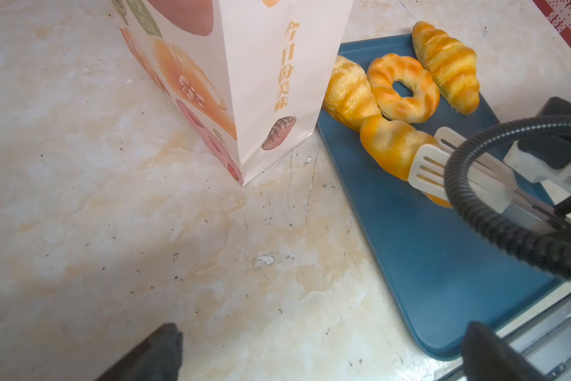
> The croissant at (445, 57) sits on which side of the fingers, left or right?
I'd say right.
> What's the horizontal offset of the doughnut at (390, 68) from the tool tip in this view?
Estimate: 9.9 cm to the right.
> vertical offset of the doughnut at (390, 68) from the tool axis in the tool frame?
Approximately 3.2 cm up.
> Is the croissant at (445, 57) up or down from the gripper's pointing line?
The gripper should go up.
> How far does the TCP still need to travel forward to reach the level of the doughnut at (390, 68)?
35.1 cm along the approach axis.
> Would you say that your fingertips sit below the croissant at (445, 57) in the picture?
Yes.
